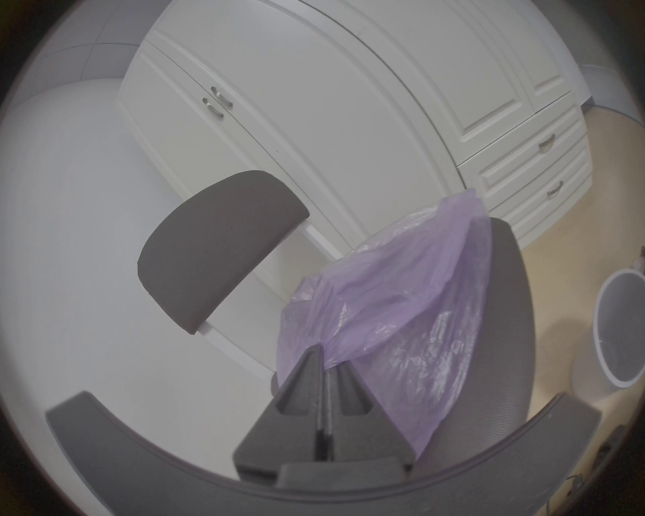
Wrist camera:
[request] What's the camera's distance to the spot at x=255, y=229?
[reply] That's 35.2 cm.
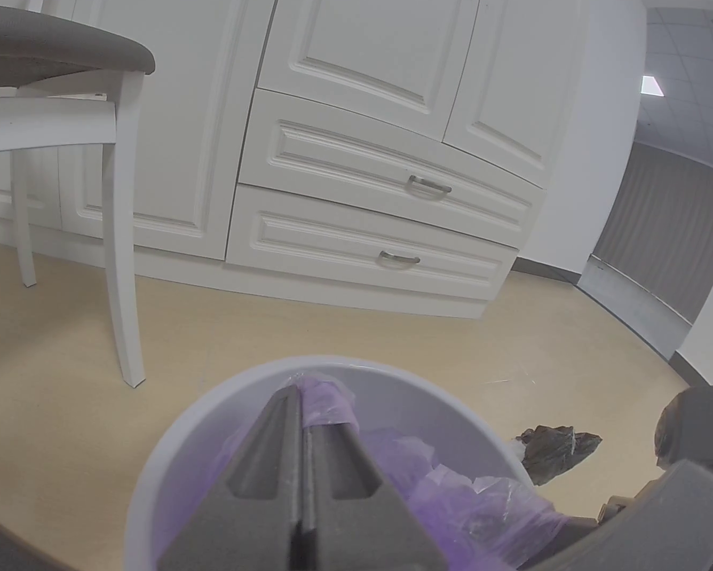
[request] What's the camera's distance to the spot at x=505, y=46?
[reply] That's 46.5 cm.
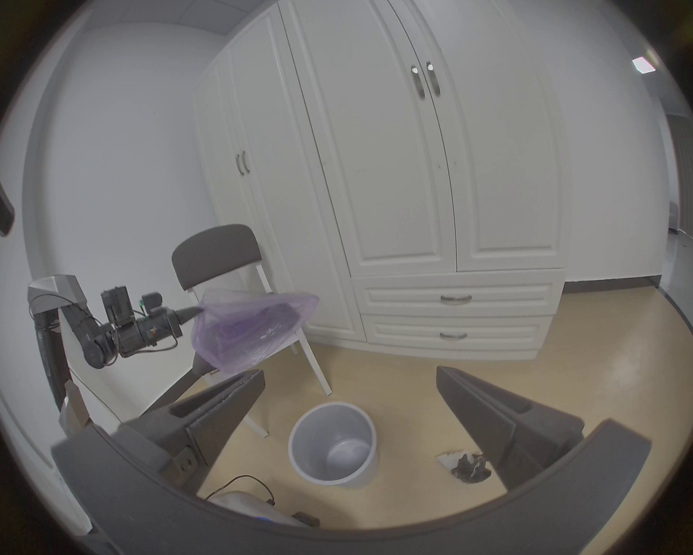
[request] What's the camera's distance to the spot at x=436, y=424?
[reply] That's 51.8 cm.
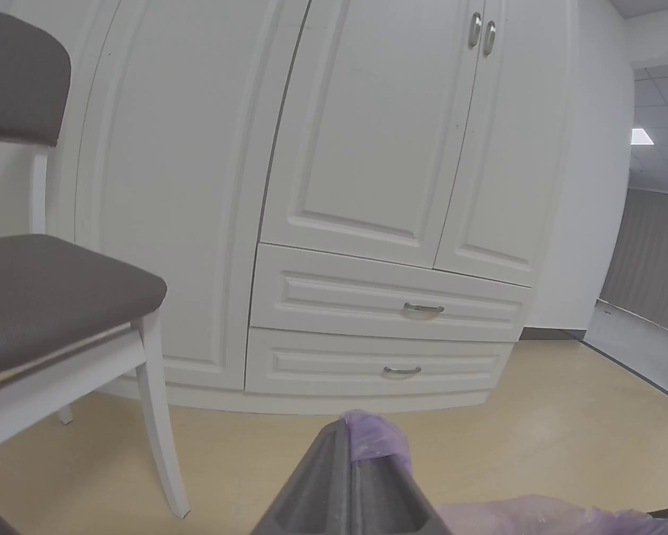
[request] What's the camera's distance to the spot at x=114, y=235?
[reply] That's 47.2 cm.
